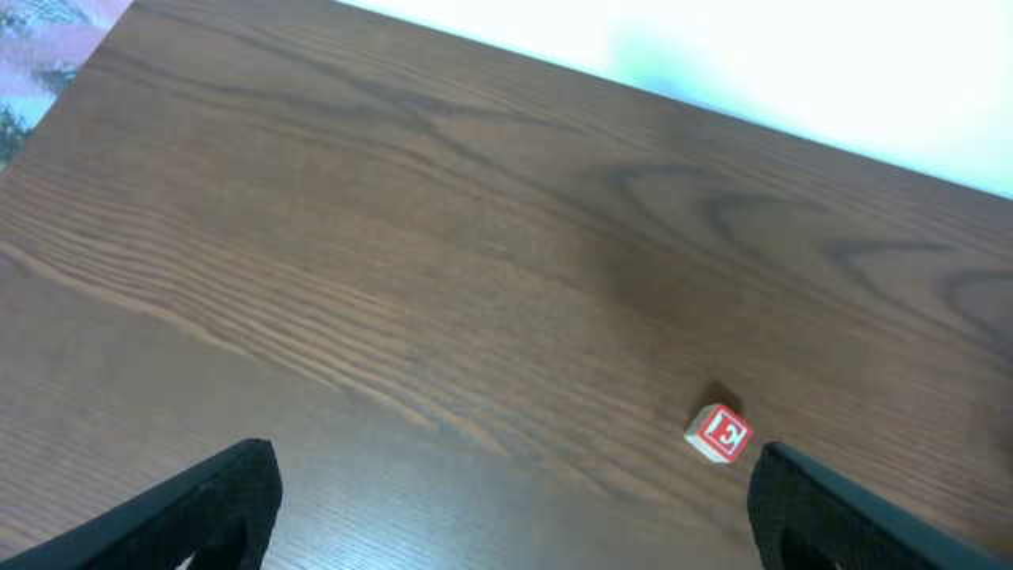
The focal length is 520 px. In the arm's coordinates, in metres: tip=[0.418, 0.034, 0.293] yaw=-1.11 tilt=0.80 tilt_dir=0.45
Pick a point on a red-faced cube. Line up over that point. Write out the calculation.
Red-faced cube: at (719, 433)
Going straight down, the gripper lands at: (499, 467)
Gap right in the picture: about 0.153 m
Gap up in the picture: about 0.025 m
Picture right, in the arm's axes = (cos(yaw), sin(yaw)) = (cos(-1.11), sin(-1.11)) = (0.445, -0.896)
Picture up, in the arm's axes = (-sin(yaw), cos(yaw)) = (0.896, 0.445)
Move = gap right * picture right + gap up * picture up = 0.153 * (0.445, -0.896) + 0.025 * (0.896, 0.445) = (0.090, -0.126) m
New position = tip + move = (0.418, 0.034) + (0.090, -0.126) = (0.508, -0.092) m
Distance to move = sqrt(0.090^2 + (-0.126)^2) = 0.155 m
Already lined up (within 0.02 m)? 0.155 >= 0.02, so no
